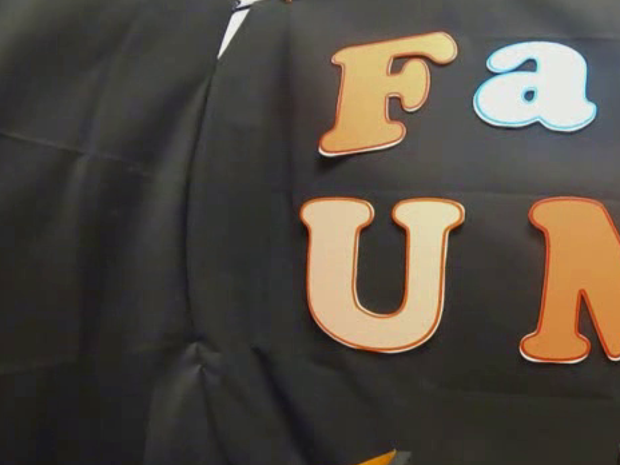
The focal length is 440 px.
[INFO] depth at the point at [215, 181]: 95 cm
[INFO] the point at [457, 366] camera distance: 65 cm
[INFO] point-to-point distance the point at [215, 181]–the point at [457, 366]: 67 cm
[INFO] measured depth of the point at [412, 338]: 70 cm
